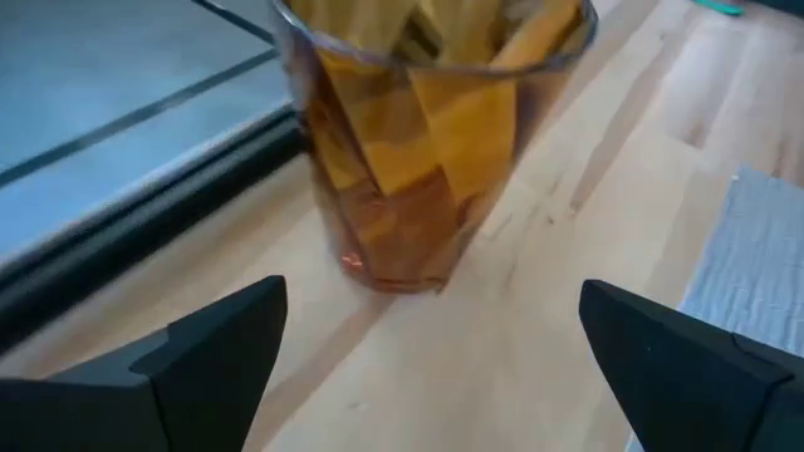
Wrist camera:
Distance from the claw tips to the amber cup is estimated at 5.7 cm.
